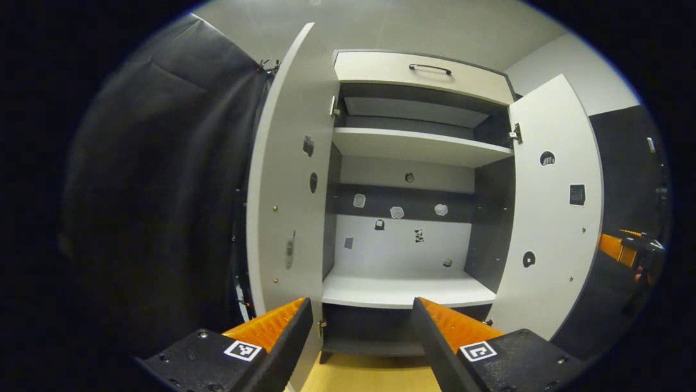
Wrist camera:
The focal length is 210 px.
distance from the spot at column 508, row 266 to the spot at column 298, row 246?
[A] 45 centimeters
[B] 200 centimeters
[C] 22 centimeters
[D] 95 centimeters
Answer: [A]
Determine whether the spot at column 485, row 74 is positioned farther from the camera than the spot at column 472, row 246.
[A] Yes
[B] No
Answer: [B]
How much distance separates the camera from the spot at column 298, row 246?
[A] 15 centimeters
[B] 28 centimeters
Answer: [B]
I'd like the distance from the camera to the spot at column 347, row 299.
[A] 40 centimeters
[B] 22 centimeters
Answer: [A]
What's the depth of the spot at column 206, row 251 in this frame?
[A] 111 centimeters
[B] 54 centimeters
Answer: [B]
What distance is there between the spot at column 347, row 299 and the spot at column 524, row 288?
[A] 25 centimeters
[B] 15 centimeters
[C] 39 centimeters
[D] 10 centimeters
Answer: [C]
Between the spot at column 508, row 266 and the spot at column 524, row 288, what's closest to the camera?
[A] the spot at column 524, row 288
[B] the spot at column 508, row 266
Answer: [A]
